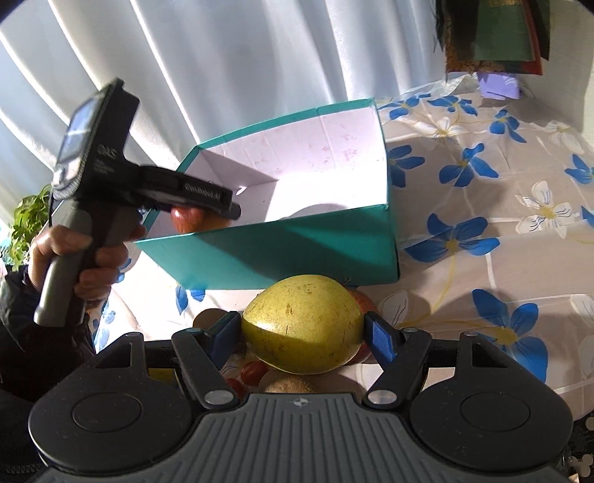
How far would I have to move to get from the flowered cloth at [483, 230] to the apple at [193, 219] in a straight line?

30.2 cm

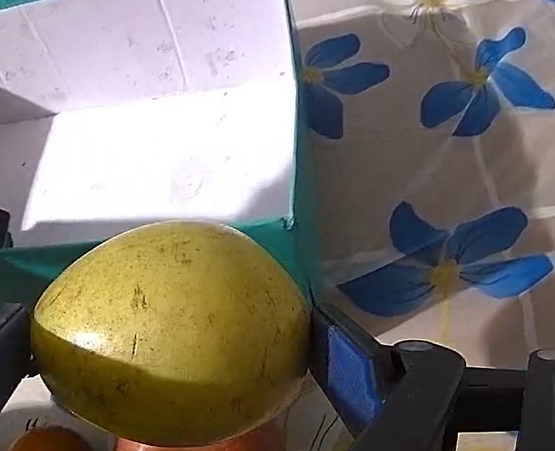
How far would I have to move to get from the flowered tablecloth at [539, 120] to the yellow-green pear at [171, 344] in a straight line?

31.5 cm

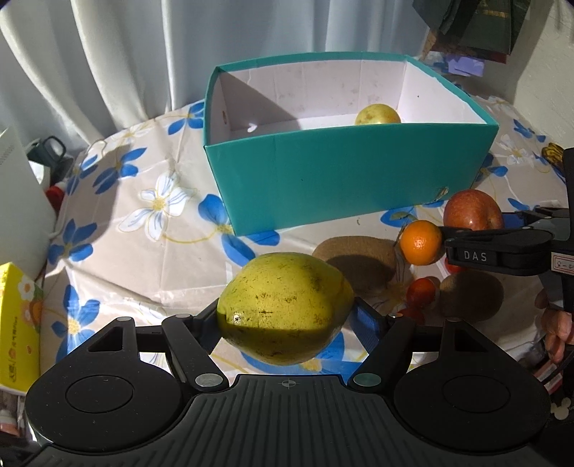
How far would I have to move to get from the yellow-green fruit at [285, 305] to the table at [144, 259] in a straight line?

21.3 cm

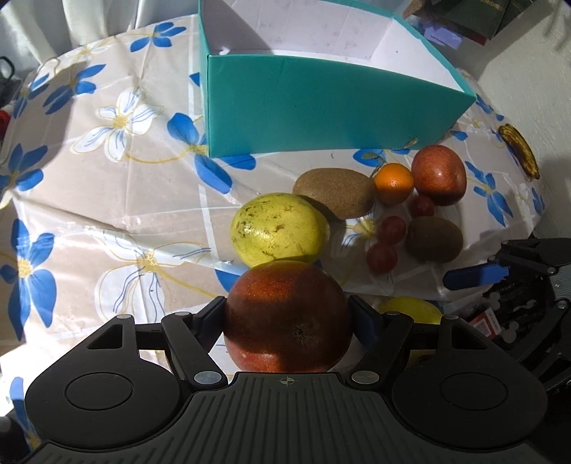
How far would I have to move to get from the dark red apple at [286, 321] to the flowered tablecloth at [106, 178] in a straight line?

21.2 cm

